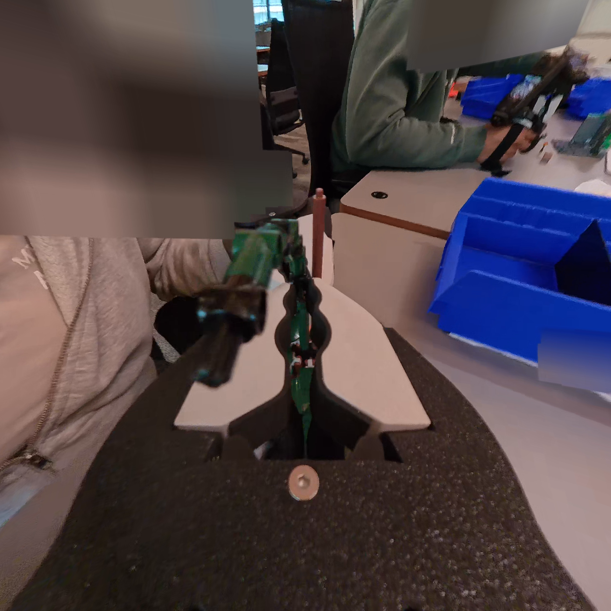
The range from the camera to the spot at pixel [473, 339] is thirty centimetres.
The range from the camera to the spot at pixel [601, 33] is four hundred sixty-seven centimetres.
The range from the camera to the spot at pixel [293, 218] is twenty-three centimetres.
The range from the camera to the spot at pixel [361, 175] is seventy centimetres.
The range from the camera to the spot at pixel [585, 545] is nineteen centimetres.
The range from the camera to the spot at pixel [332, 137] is seventy-seven centimetres.
